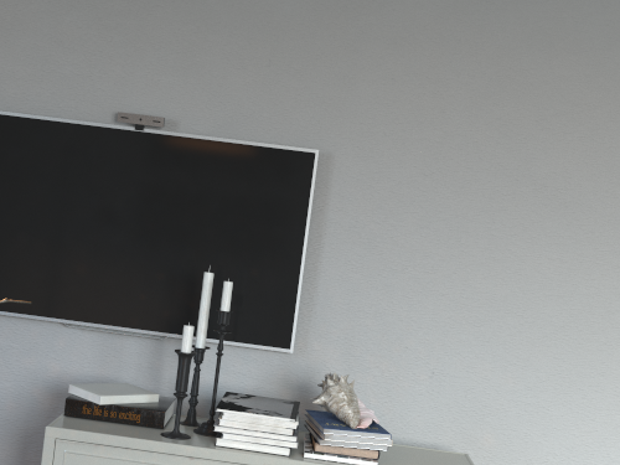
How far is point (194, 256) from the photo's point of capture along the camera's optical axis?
327cm

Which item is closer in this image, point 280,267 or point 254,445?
point 254,445

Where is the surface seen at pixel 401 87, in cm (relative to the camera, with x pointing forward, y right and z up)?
(329, 27, 43)

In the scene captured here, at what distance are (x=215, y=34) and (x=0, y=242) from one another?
2.94 feet

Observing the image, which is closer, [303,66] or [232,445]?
[232,445]

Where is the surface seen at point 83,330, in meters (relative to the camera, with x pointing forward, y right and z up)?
(3.31, -0.69, -0.30)

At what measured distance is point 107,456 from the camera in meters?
2.79

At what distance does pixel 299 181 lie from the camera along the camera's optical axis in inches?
128

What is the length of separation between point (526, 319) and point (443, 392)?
33cm

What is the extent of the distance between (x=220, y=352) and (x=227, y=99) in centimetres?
79

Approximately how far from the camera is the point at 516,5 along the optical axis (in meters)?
3.28

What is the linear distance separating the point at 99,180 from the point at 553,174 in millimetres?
1342

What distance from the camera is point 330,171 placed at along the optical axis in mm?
3296

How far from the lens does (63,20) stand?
10.8ft

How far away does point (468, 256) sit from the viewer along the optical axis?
3300mm

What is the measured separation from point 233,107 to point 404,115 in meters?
0.51

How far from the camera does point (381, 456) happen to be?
298 cm

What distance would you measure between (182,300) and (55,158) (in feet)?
1.87

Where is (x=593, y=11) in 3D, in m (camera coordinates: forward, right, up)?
(3.28, 0.82, 0.64)

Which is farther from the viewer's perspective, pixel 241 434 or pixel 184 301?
pixel 184 301

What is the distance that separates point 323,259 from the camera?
3.30 m
